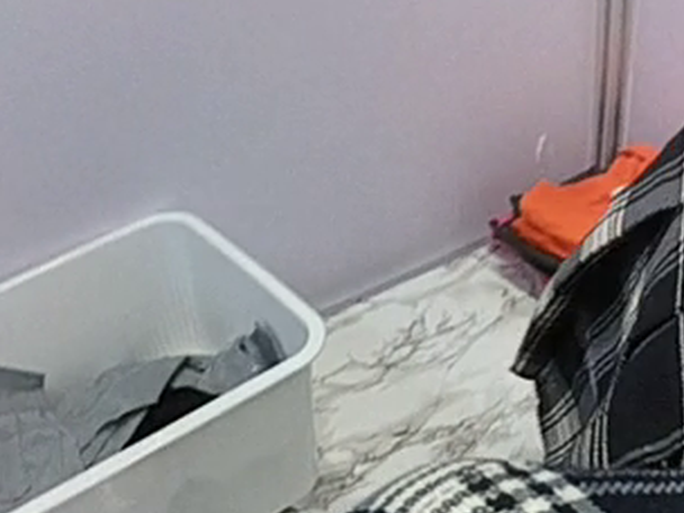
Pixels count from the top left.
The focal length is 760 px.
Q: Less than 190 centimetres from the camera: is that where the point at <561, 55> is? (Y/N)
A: Y.
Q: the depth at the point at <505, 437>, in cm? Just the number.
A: 63.3
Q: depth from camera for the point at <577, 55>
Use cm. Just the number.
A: 88.1
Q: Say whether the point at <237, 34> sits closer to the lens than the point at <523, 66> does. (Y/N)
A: Y.
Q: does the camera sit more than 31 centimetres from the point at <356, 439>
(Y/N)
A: Y.
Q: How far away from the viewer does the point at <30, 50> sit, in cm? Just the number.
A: 57.6
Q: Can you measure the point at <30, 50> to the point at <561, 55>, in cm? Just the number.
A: 59.5
